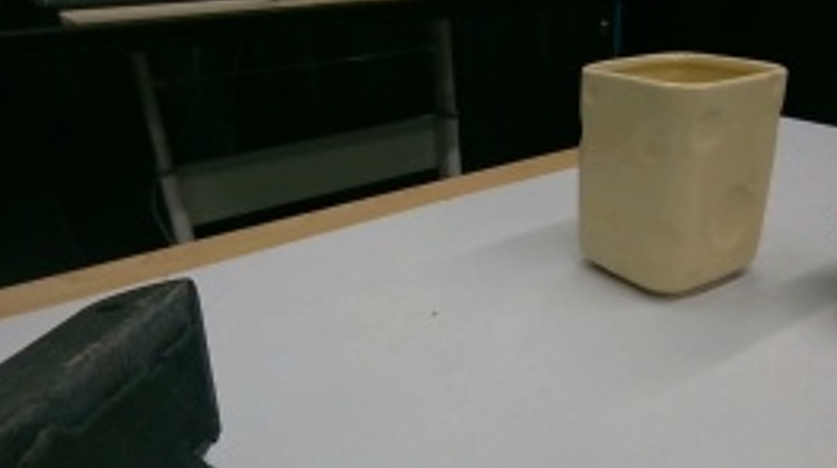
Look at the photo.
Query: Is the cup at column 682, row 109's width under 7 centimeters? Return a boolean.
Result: false
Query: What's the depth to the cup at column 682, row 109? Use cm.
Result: 31.5
